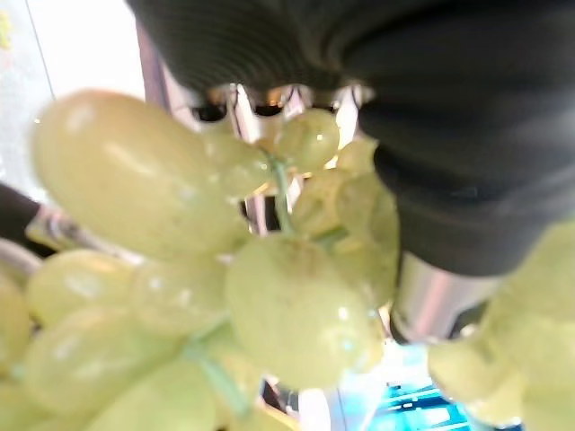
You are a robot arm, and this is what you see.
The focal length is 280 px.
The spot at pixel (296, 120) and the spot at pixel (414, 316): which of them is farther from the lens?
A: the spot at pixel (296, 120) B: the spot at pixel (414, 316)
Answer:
A
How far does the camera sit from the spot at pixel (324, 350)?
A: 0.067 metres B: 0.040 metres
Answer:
A
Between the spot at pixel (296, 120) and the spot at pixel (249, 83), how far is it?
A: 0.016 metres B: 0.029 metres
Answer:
B
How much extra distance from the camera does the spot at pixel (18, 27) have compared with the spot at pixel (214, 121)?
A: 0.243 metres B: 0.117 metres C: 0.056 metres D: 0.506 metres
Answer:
D
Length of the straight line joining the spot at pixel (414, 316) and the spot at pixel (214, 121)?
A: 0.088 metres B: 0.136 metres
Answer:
A
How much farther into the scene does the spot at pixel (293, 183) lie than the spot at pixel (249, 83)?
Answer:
0.026 metres
